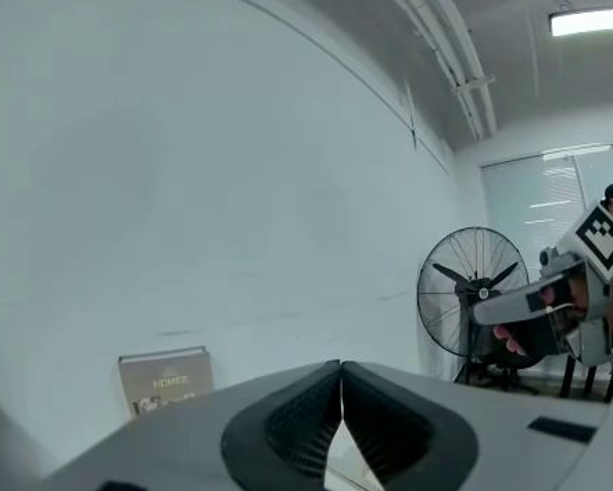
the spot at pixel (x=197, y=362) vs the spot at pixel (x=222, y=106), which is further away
The spot at pixel (x=222, y=106)
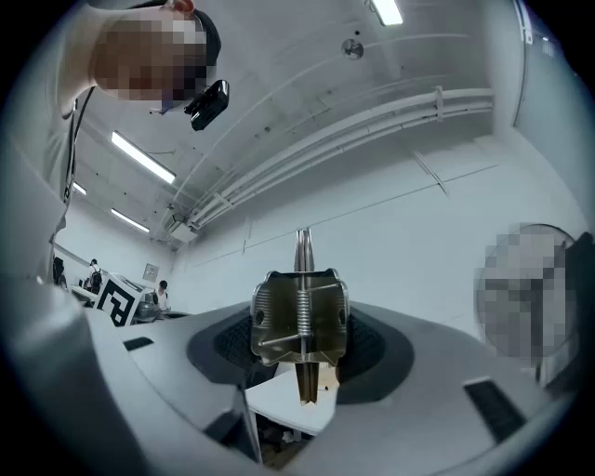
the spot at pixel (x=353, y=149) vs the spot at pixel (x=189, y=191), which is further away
The spot at pixel (x=189, y=191)
